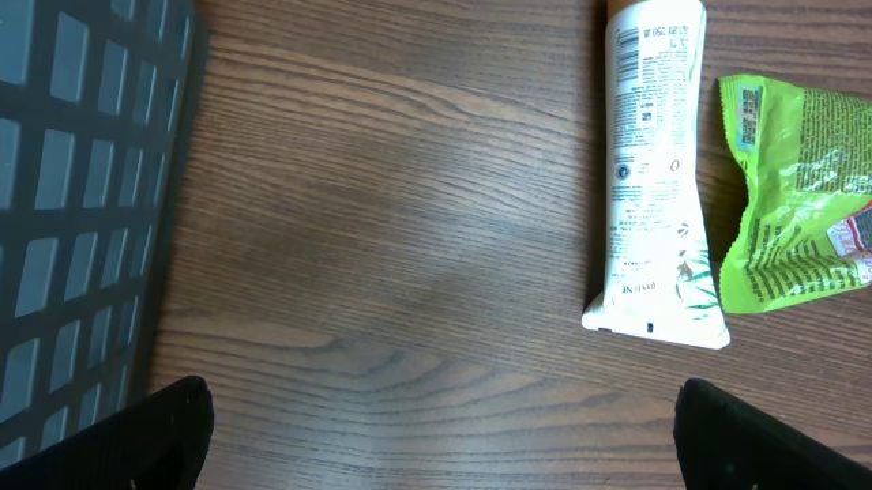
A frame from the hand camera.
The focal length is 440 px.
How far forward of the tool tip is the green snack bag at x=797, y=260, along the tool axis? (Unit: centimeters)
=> 15.6
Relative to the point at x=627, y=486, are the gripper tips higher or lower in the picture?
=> Higher
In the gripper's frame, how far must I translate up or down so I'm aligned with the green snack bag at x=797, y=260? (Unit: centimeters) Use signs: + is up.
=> -4.8
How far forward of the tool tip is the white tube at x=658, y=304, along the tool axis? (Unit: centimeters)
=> 13.2
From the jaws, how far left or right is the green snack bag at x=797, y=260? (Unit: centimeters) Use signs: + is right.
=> +21.0
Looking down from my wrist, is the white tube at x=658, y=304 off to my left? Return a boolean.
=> False
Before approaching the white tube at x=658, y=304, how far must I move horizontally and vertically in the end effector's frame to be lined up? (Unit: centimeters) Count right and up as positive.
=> (+12.0, -6.2)
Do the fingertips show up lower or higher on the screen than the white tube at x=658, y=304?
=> Lower
